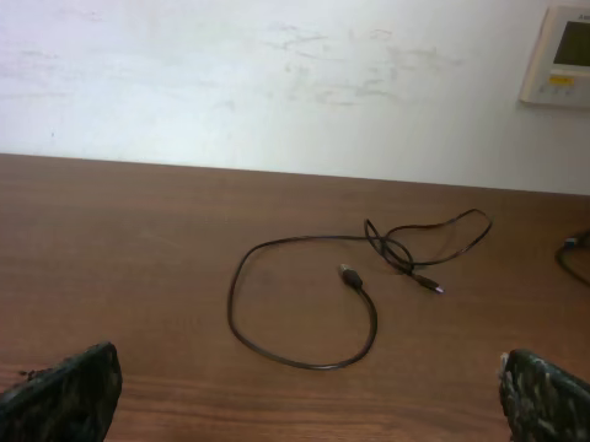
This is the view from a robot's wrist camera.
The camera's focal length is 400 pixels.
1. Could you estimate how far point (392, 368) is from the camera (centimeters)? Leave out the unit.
30.9
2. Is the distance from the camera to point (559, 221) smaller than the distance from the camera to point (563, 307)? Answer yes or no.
No
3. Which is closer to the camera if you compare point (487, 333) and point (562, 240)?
point (487, 333)
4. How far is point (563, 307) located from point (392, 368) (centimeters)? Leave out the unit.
20.7
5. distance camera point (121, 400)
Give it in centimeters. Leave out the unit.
27.3
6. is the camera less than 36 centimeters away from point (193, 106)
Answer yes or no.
No
